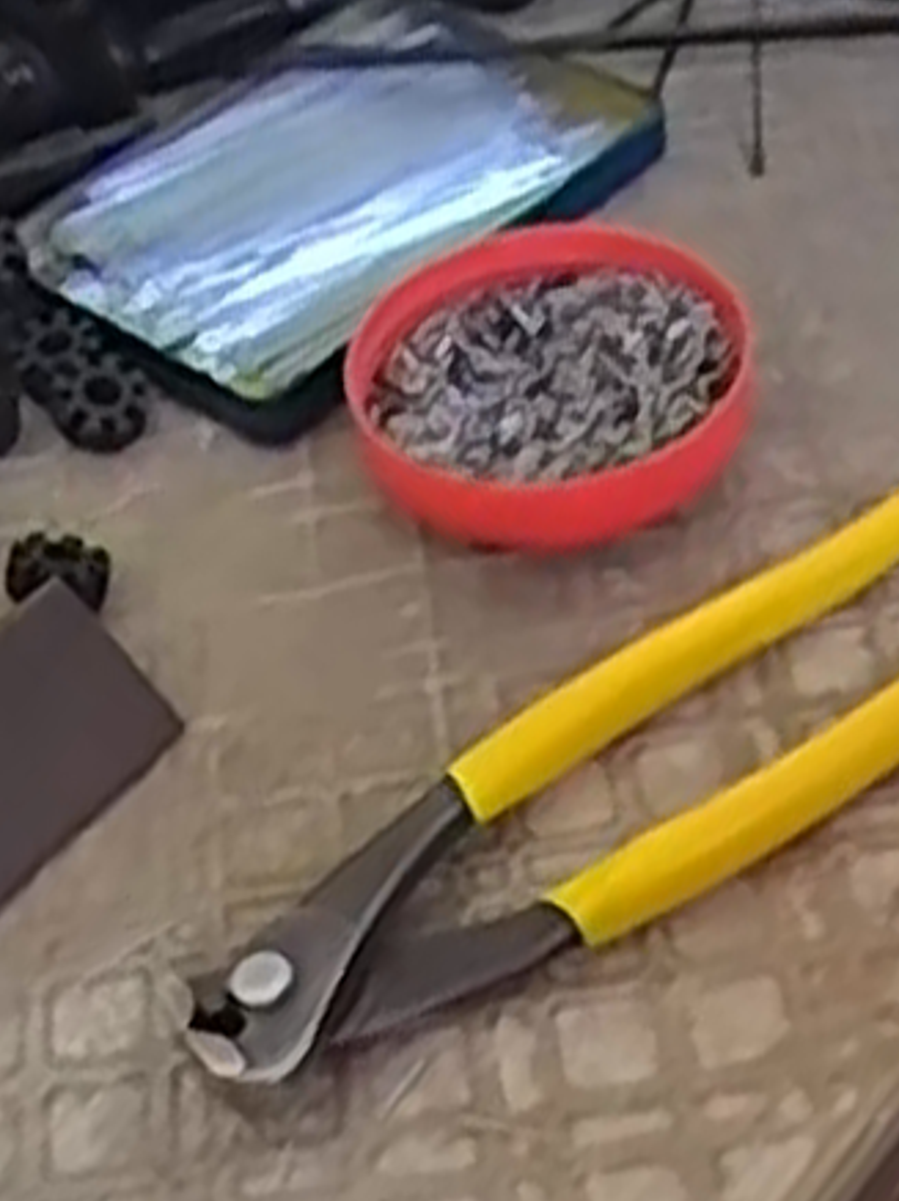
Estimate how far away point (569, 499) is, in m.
0.416
